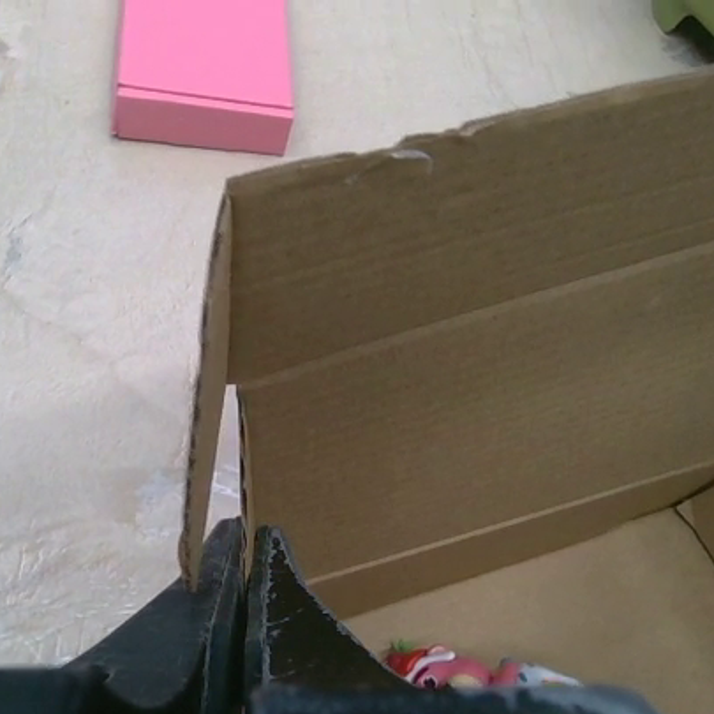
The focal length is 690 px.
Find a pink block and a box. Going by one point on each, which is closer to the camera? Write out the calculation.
Pink block: pixel (203, 69), depth ≈ 31.8 cm
Box: pixel (524, 344), depth ≈ 14.6 cm
Depths: 14.6 < 31.8
Closer: box
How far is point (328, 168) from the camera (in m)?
0.100
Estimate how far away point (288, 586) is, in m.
0.108
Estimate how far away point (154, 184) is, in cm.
31.7
